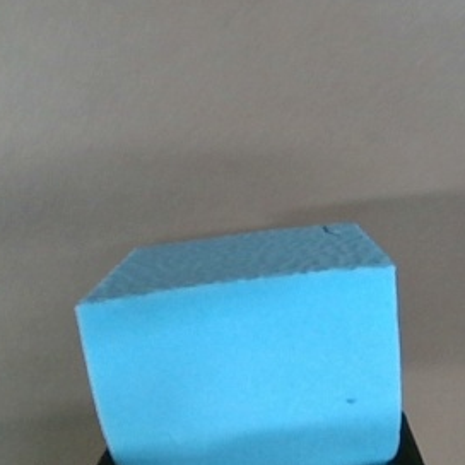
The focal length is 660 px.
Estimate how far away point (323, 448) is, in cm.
12.4
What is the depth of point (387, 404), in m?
0.123
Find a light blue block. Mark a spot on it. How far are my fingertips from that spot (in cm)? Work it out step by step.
Where the fingertips would meet: pixel (266, 441), depth ≈ 16.4 cm
Light blue block: pixel (243, 356), depth ≈ 12.0 cm
Forward = object depth − fingertip depth = 12.0 − 16.4 = -4.4 cm
Right of the fingertips ≈ -0.1 cm
Down from the fingertips ≈ -3.2 cm
Total distance = √(forward² + right² + down²) = √((-4.4)² + (-0.1)² + (-3.2)²) = 5.4 cm
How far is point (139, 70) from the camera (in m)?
0.226
